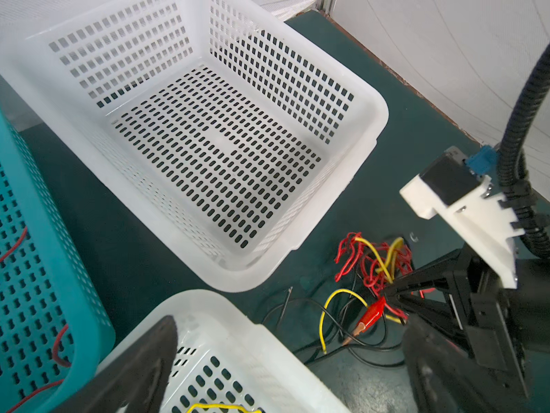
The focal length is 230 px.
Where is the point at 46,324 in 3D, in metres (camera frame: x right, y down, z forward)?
(-0.222, 0.107, 0.243)

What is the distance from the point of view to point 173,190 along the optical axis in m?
0.304

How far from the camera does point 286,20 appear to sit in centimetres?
48.8

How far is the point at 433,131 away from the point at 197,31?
1.381 feet

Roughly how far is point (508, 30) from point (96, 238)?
0.632 m

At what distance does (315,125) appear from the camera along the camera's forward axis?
33.0cm

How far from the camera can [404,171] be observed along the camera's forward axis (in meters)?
0.349

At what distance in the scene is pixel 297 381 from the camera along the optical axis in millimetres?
156

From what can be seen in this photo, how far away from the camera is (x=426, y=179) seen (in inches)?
6.46

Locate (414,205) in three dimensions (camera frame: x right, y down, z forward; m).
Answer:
(0.109, -0.001, 0.173)

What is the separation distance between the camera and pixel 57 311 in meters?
0.250

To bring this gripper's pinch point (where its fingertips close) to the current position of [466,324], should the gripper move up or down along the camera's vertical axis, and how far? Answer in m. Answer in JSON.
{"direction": "down", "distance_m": 0.034}

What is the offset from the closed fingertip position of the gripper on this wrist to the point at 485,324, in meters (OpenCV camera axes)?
(0.130, 0.023, 0.047)

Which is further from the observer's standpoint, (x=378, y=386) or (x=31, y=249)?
(x=31, y=249)

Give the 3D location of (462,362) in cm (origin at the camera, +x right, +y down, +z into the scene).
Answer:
(5.8, 4.5, 6.9)

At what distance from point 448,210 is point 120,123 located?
1.314 ft

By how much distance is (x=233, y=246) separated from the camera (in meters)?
0.284

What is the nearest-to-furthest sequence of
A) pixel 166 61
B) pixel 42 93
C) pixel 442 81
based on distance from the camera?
1. pixel 42 93
2. pixel 166 61
3. pixel 442 81

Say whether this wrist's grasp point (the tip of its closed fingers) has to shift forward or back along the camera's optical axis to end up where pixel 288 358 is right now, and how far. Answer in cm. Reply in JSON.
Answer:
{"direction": "forward", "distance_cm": 6.5}

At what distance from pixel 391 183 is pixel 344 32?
336 mm

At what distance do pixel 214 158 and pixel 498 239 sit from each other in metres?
0.307

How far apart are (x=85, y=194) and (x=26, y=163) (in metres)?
0.114

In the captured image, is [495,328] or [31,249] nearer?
[495,328]

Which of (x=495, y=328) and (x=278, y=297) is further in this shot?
(x=278, y=297)

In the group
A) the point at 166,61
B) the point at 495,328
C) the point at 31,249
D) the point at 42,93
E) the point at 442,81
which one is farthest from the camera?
the point at 442,81

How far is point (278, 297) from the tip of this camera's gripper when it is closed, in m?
0.186

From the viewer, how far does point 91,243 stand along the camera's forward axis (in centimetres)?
28.3
